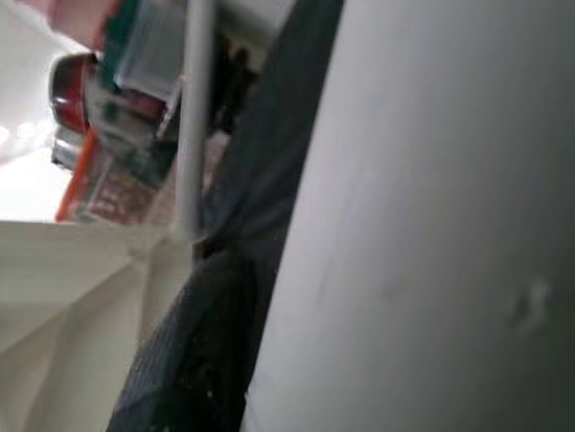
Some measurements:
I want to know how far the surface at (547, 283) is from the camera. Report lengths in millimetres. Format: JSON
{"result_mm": 68}

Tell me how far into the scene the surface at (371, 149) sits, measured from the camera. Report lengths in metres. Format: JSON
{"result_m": 0.078}

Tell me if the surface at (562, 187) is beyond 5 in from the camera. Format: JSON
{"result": false}

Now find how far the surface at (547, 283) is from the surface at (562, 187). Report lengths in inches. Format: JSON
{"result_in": 0.6}

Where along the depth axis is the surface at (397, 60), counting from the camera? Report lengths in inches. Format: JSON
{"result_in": 2.9}

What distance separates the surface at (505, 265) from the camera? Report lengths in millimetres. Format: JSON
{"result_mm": 68}

